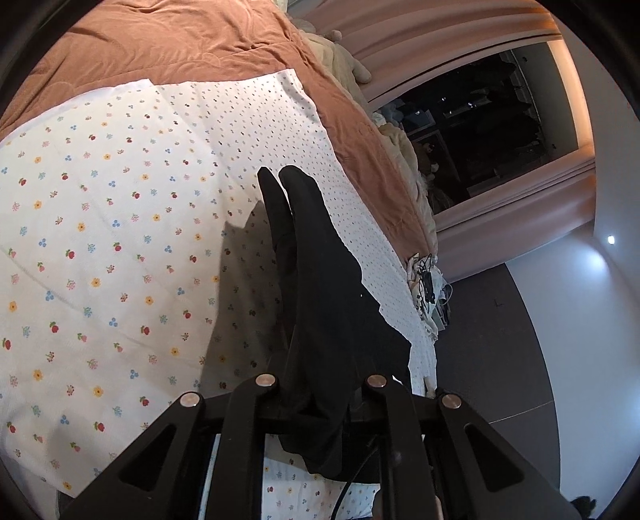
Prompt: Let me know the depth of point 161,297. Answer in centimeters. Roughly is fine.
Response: Approximately 17 centimetres.

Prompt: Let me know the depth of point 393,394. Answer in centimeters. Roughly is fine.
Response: Approximately 7 centimetres.

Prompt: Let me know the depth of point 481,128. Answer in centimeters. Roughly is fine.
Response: Approximately 149 centimetres.

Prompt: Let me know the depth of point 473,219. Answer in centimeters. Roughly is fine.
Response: Approximately 149 centimetres.

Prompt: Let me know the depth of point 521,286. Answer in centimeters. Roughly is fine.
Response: Approximately 154 centimetres.

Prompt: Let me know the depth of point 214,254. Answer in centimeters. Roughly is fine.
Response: Approximately 23 centimetres.

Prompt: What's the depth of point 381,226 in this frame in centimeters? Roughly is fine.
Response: Approximately 85 centimetres.

